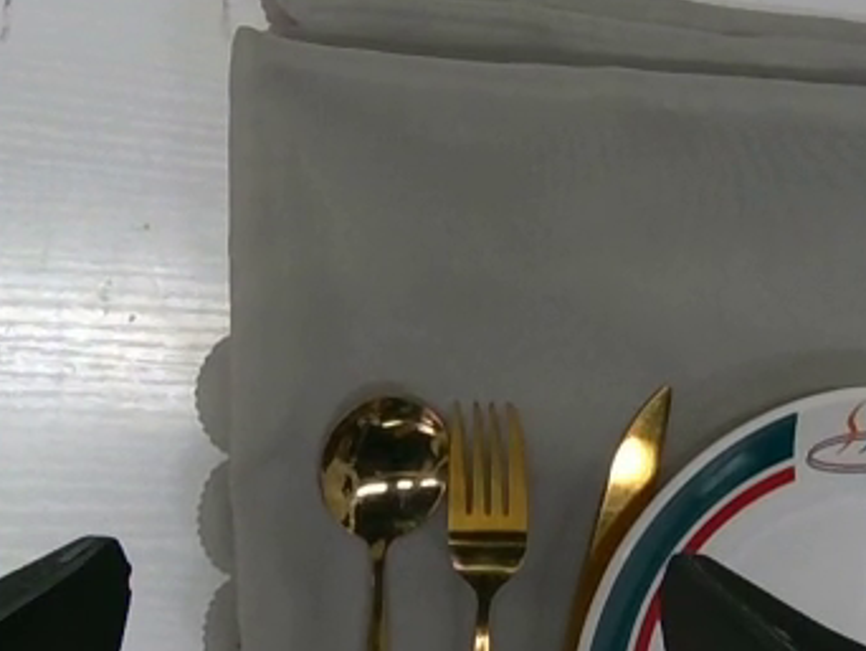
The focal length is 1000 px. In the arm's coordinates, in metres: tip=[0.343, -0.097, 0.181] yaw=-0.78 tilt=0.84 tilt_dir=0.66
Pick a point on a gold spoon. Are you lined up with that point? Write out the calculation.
Gold spoon: pixel (386, 454)
Spot straight below the gripper: (341, 490)
Error right in the picture ≈ 0.013 m
Error up in the picture ≈ 0.011 m
Picture right, in the arm's axes = (cos(yaw), sin(yaw)) = (cos(-0.78), sin(-0.78)) = (0.711, -0.703)
Picture up, in the arm's axes = (-sin(yaw), cos(yaw)) = (0.703, 0.711)
Move = error right × picture right + error up × picture up = 0.013 × (0.711, -0.703) + 0.011 × (0.703, 0.711) = (0.017, -0.001) m
New position = tip + move = (0.343, -0.097) + (0.017, -0.001) = (0.360, -0.098) m
Distance to move = √(0.017² + (-0.001)²) = 0.017 m
Lined up (within 0.02 m)? 0.017 < 0.02, so yes
